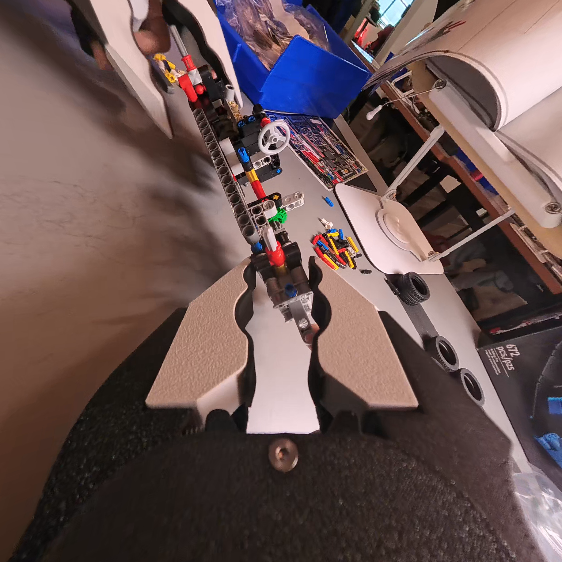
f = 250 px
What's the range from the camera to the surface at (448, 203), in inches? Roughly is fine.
63 in
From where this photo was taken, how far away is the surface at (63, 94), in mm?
209 mm
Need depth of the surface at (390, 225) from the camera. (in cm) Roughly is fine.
40 cm
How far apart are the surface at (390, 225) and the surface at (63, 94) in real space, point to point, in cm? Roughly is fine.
41 cm
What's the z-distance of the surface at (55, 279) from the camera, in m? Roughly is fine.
0.14 m
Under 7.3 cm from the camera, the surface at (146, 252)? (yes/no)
no
